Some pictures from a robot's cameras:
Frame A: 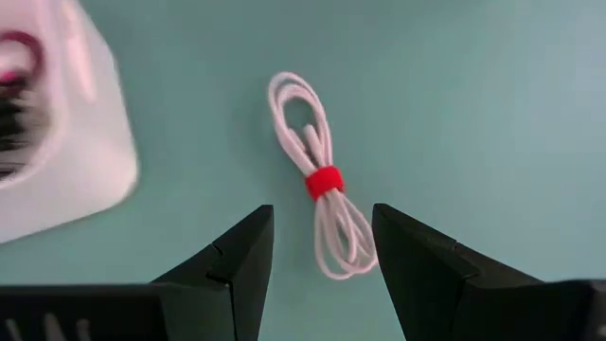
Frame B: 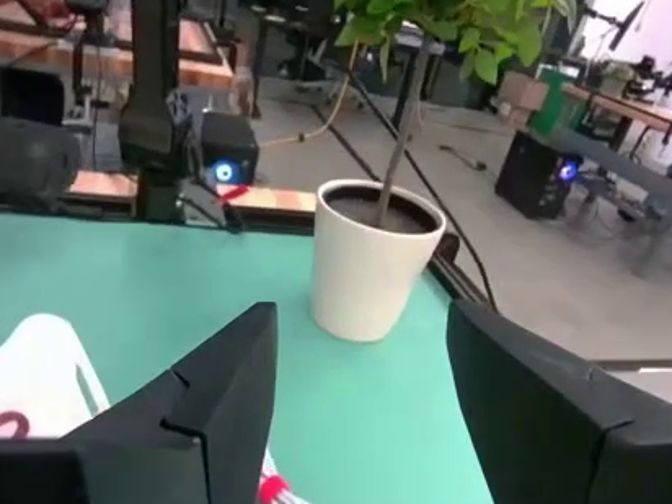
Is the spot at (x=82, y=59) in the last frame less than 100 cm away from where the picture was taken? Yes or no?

No.

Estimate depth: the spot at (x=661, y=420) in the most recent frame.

6.4 cm.

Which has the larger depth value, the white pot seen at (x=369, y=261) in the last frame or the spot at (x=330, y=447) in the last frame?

The white pot seen at (x=369, y=261) in the last frame.

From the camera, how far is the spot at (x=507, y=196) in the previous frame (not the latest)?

20.5 cm.

